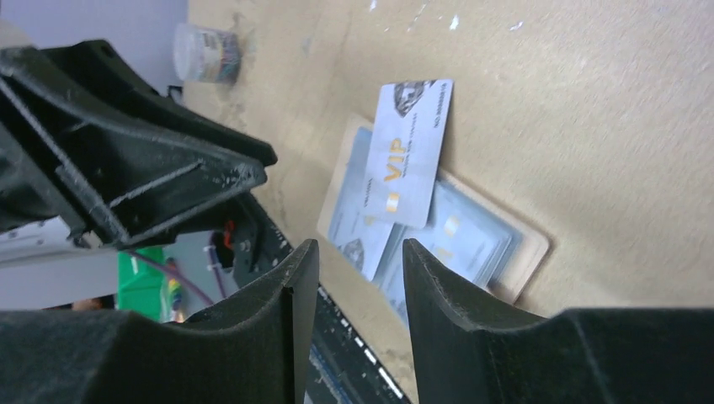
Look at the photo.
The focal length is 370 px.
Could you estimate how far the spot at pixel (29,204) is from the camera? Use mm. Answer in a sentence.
Looking through the camera, the spot at pixel (29,204) is about 194 mm away.
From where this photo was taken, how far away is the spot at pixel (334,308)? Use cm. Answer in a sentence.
The spot at pixel (334,308) lies at roughly 31.4 cm from the camera.
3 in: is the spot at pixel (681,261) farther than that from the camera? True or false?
True
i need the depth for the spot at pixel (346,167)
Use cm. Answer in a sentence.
The spot at pixel (346,167) sits 26.6 cm from the camera.
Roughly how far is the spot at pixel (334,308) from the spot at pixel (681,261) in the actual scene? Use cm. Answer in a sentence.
The 3D distance between the spot at pixel (334,308) and the spot at pixel (681,261) comes to 23.9 cm.
